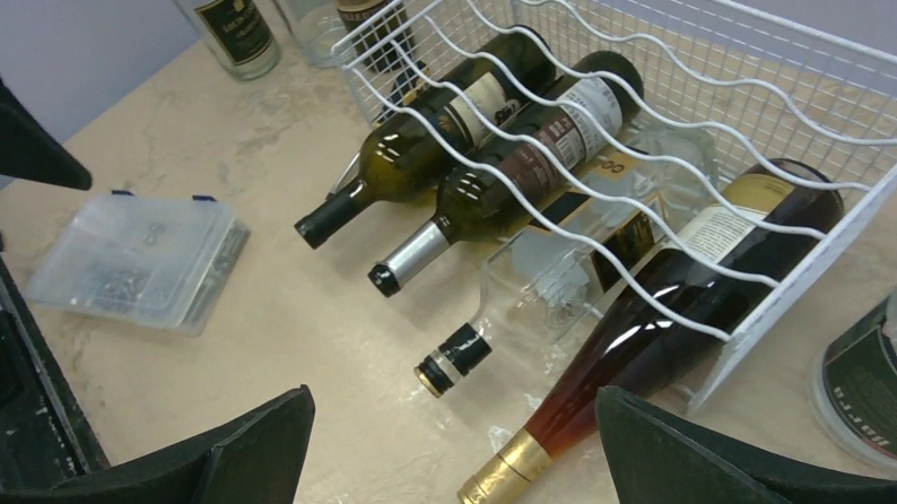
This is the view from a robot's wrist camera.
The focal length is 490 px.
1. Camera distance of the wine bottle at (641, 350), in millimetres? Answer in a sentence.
It's 315 mm away.
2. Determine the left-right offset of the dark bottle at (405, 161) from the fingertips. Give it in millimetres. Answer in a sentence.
It comes to 45 mm to the left.
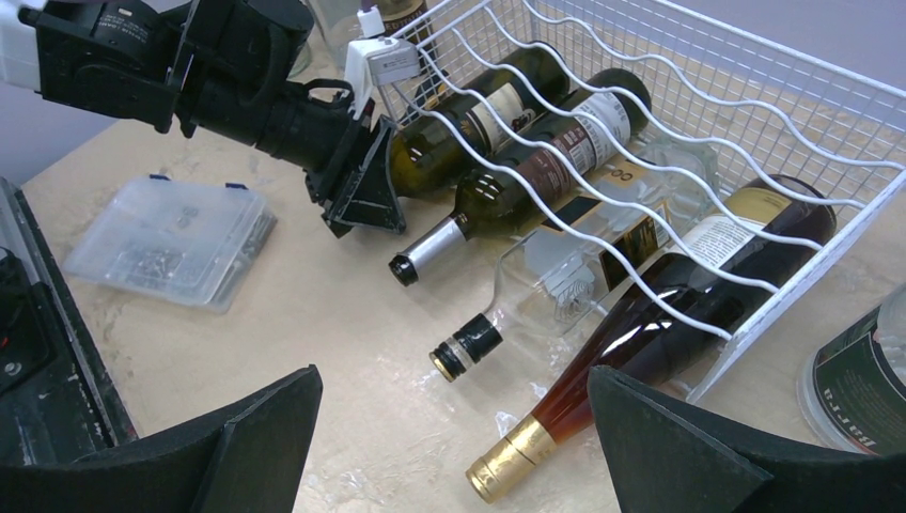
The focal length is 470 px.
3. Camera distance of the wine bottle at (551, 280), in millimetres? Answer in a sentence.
It's 348 mm away.
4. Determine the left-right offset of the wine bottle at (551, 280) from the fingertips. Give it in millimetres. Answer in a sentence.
It comes to 72 mm to the right.
